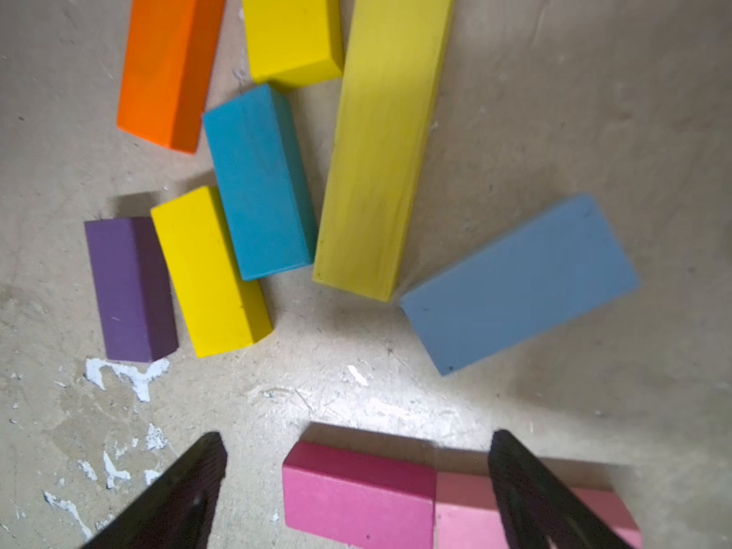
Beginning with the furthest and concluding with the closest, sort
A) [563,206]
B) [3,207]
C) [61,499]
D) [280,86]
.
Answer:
1. [61,499]
2. [3,207]
3. [280,86]
4. [563,206]

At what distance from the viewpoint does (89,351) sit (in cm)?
16.3

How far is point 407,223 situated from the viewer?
104mm

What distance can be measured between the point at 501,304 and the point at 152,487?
102mm

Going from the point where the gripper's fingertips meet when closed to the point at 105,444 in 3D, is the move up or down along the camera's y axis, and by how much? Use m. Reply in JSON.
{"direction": "down", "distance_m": 0.041}

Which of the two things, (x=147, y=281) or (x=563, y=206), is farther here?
(x=147, y=281)

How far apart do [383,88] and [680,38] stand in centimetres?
8.2

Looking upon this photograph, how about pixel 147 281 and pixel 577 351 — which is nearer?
pixel 577 351

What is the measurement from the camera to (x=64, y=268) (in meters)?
0.159

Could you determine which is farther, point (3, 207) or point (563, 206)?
point (3, 207)

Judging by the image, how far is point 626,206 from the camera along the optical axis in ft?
0.319

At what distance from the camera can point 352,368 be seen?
0.417 ft

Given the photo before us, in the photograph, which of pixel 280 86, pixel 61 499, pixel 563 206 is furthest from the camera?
pixel 61 499

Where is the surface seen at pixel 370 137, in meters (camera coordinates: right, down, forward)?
(0.001, -0.040, 0.098)

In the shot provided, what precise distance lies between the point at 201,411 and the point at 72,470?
11.5cm

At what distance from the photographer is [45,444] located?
18.5cm

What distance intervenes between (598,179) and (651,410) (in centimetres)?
7.2

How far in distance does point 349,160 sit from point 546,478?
0.316 ft

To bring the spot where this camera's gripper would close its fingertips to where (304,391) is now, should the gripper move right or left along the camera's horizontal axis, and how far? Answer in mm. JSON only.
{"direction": "left", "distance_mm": 24}

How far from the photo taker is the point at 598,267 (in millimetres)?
88

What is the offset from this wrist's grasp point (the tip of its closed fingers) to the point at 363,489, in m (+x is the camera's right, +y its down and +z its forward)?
(0.002, 0.025, 0.021)

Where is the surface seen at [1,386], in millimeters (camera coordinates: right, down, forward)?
(-234, 67, 188)

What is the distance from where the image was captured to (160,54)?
0.111m

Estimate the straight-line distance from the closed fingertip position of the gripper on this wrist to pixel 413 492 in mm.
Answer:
35

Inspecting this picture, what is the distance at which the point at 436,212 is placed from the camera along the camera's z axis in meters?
0.110

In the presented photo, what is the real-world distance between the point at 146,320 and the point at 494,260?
0.464 ft

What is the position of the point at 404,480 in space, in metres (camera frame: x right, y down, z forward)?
(0.014, 0.072, 0.117)
